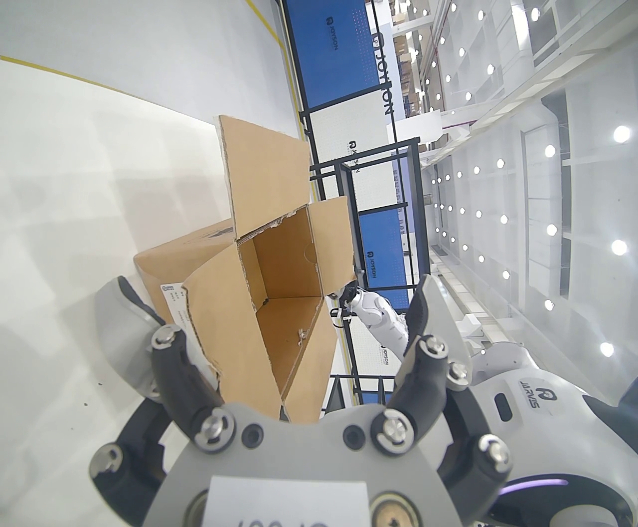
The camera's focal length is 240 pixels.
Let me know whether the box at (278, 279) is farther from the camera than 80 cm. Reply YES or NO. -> NO.
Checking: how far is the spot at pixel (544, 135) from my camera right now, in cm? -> 340.3 cm.
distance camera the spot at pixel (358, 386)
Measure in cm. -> 348.3 cm.
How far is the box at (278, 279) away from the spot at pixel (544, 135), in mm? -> 5158 mm.
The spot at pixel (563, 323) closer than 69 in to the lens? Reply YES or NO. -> NO.
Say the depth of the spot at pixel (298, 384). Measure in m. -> 0.365 m.
